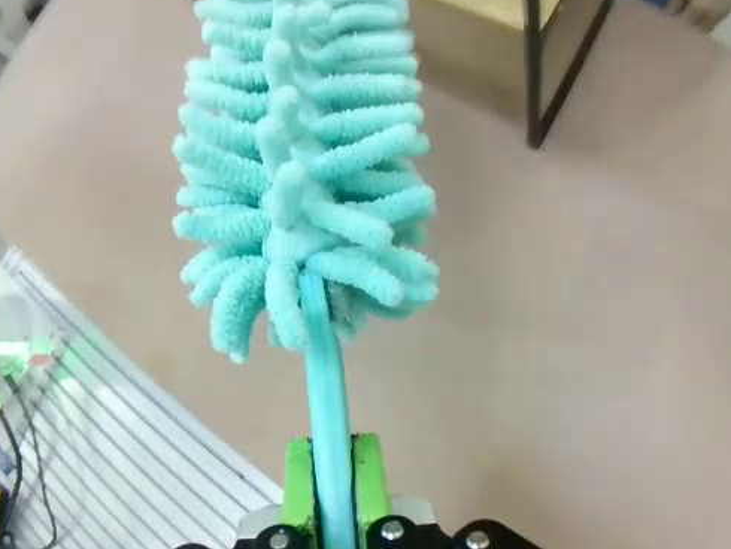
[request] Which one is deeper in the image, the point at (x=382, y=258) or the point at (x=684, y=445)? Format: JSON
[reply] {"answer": "point at (x=684, y=445)"}
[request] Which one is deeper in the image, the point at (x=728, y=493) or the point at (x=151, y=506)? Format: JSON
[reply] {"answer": "point at (x=151, y=506)"}
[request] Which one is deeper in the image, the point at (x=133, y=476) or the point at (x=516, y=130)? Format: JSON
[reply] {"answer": "point at (x=133, y=476)"}
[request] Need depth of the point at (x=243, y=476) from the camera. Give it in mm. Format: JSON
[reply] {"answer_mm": 501}
